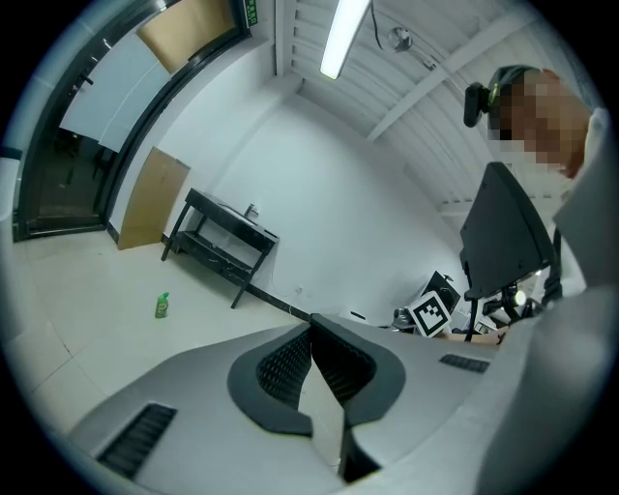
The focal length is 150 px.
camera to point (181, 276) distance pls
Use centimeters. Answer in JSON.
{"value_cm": 117.7}
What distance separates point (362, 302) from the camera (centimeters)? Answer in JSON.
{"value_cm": 205.4}
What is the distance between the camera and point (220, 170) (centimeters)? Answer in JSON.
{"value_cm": 140.5}
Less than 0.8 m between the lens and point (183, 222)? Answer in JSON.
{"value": false}
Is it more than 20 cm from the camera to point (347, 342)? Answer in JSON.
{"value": false}
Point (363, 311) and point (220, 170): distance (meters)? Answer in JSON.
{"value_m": 2.728}
